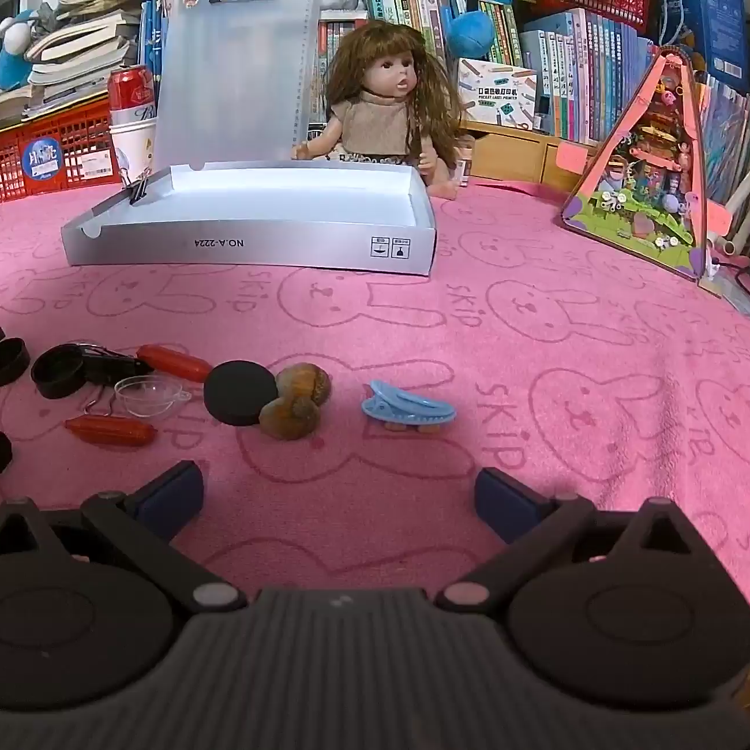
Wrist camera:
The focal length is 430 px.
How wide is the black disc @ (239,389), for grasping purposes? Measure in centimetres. 3.2 cm, roughly.
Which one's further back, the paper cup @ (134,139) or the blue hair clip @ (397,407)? I'd go with the paper cup.
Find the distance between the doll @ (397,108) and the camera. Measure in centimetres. Roughly 45.3 cm from the viewpoint.
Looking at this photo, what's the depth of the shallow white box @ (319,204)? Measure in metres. 0.409 m from the camera.
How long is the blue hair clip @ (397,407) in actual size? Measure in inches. It's about 1.3 in long.
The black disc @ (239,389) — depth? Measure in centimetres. I'd estimate 18.3 cm.
